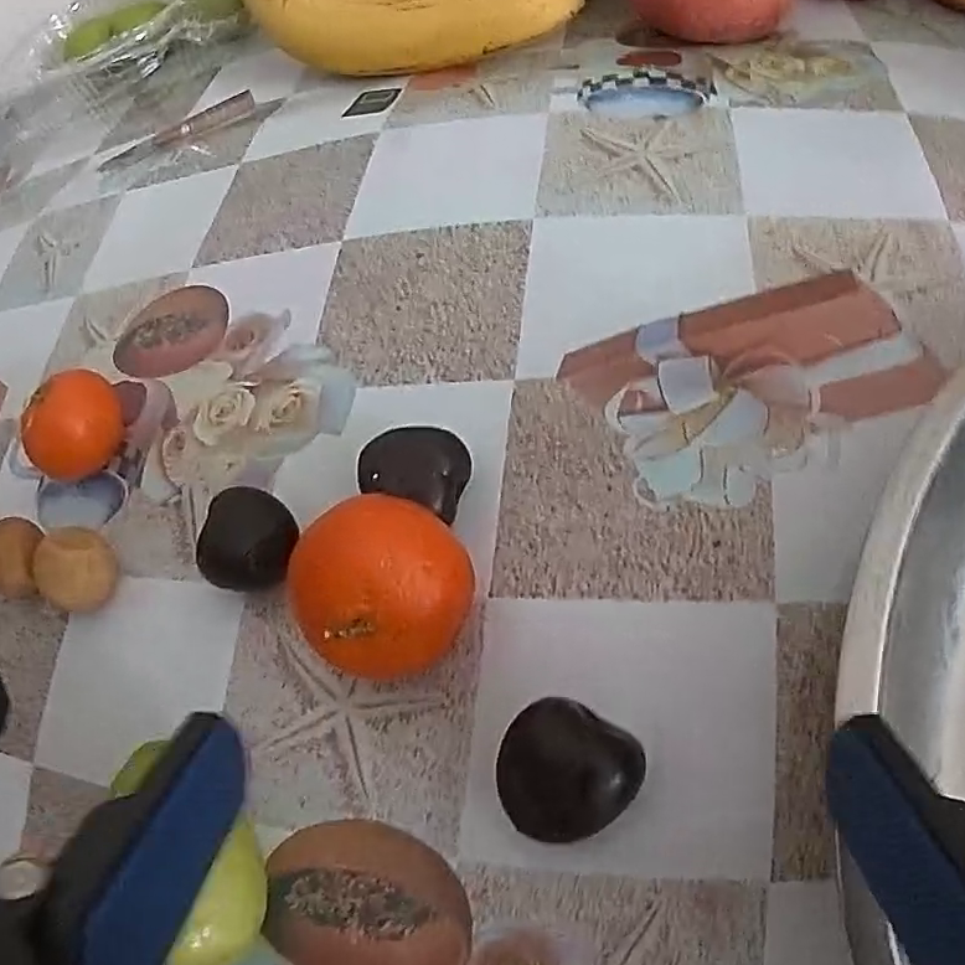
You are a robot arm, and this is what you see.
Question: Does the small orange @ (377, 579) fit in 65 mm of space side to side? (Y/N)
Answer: Y.

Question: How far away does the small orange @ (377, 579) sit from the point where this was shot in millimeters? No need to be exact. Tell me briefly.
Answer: The estimated depth of the small orange @ (377, 579) from the camera is 148 mm.

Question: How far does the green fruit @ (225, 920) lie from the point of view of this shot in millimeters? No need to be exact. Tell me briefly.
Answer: The range from the camera to the green fruit @ (225, 920) is 128 mm.

